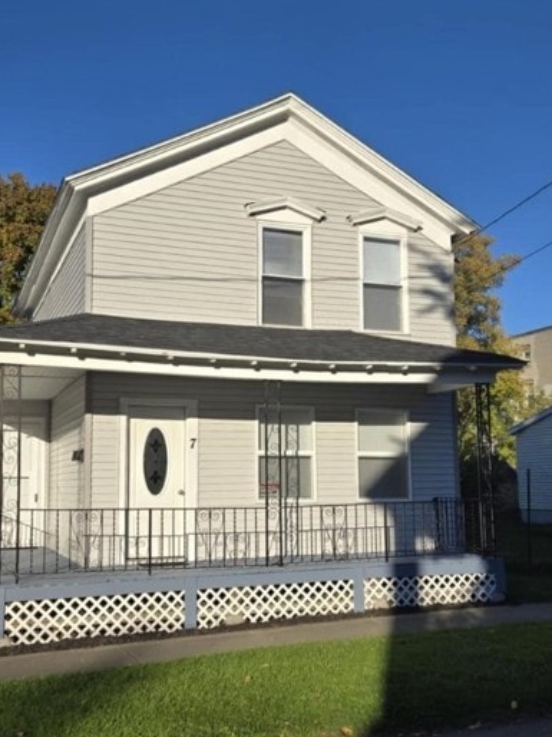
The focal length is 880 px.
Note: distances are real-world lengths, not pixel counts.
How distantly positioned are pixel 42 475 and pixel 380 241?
22.6 ft

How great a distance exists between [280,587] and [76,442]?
11.6ft

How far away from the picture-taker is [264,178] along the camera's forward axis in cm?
1387

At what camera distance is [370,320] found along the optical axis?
564 inches

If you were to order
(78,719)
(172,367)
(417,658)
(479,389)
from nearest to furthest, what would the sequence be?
(78,719), (417,658), (172,367), (479,389)

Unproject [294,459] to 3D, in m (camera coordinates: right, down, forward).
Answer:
(0.28, 1.36, 13.12)

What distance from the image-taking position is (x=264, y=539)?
41.2ft

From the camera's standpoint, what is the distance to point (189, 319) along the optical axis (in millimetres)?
13018

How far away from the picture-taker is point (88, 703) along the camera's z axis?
6.96 meters

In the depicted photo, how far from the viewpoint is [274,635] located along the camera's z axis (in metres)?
10.3

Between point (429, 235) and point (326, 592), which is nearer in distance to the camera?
point (326, 592)

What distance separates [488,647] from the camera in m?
8.85

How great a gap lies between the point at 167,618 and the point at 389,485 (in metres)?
4.48

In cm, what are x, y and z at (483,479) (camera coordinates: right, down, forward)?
(302, 162, 1281)

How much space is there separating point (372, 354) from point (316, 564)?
118 inches

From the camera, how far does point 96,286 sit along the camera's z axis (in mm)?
12491

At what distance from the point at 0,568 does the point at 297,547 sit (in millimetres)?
4202

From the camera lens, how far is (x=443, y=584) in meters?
12.2

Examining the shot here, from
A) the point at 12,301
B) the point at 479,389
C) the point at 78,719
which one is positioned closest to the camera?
the point at 78,719

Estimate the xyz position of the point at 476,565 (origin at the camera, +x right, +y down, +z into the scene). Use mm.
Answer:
(2813, 2764, 12295)

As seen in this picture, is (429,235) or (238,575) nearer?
(238,575)

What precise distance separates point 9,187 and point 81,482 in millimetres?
17180

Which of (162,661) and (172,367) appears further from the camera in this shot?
(172,367)
